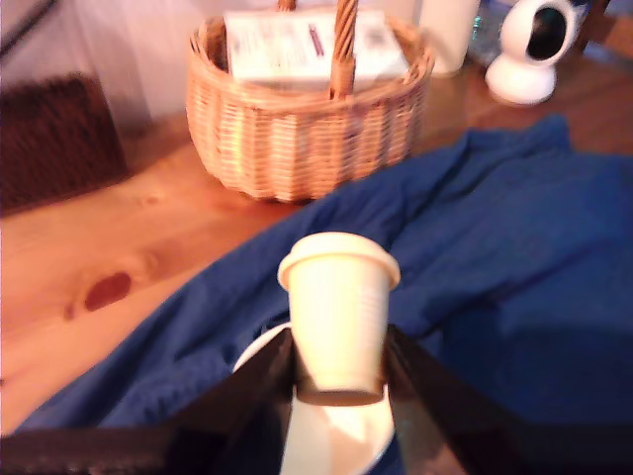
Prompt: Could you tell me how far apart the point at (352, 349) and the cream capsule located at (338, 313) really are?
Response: Roughly 10 mm.

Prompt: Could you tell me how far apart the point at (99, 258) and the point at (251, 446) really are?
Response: Roughly 332 mm.

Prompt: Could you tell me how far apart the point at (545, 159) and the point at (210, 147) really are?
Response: Roughly 301 mm.

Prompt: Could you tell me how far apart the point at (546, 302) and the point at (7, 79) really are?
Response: Roughly 495 mm.

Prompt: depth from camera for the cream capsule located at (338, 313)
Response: Close to 112 mm.

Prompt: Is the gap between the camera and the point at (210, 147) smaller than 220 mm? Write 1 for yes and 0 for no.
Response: 0

